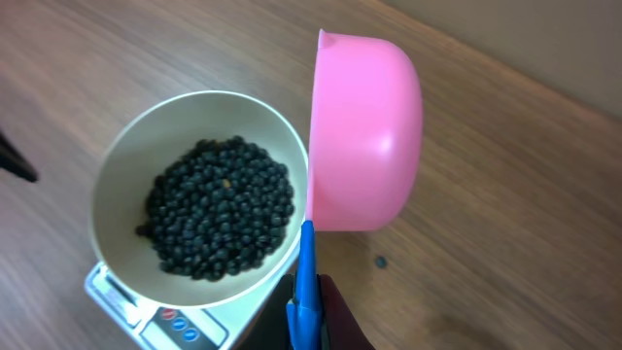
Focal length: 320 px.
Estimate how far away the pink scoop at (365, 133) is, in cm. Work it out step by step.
Physical size ≈ 3.8 cm
Opposite edges: (311, 129), (420, 137)
Apparent size = √((420 − 311)² + (137 − 129)²) = 109 px
Depth = focal length × physical size / apparent size = 320 × 3.8 / 109 = 11.2 cm
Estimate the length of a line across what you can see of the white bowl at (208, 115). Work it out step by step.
Physical size ≈ 16.7 cm
Opposite edges: (192, 306), (203, 92)
Apparent size = √((203 − 192)² + (306 − 92)²) = 214 px
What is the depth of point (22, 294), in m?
0.32
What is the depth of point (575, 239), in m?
0.30
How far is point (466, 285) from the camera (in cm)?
29.4
